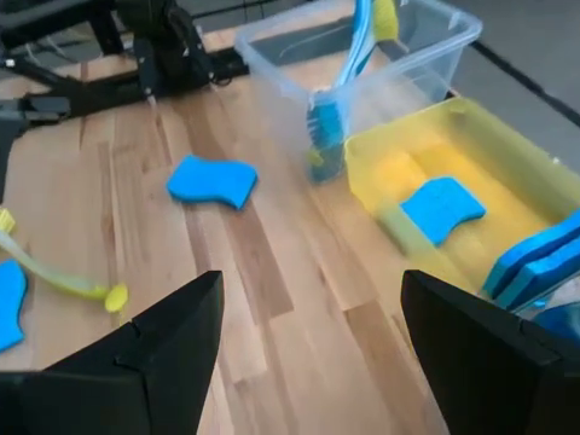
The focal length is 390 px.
[request] how far is it the spot at pixel x=119, y=166 to the spot at pixel x=452, y=257
Answer in cm. Format: JSON
[reply] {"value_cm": 46.1}
[request] Does the spot at pixel x=329, y=204 appear closer to the camera than the spot at pixel x=94, y=137 in this picture? Format: JSON
[reply] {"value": true}
[request] How big is the depth gap between the spot at pixel x=119, y=166 and the spot at pixel x=452, y=257? Answer in cm. Format: JSON
[reply] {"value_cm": 13.0}
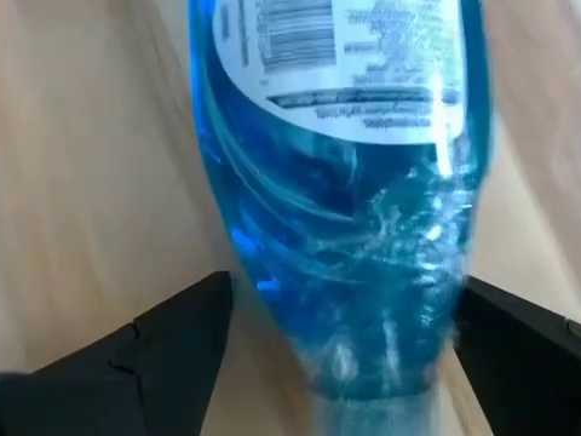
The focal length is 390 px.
[request] how far is it the spot at pixel x=501, y=397 to the spot at pixel x=200, y=245
Answer in cm. Format: JSON
[reply] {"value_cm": 8.4}
[request] Does the spot at pixel x=200, y=245 appear closer to the camera than the spot at pixel x=501, y=397 in this picture? Format: JSON
[reply] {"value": false}
[request] How big is the depth gap between the spot at pixel x=539, y=296 and the spot at pixel x=230, y=35? Answer in cm. Format: JSON
[reply] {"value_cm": 3.8}
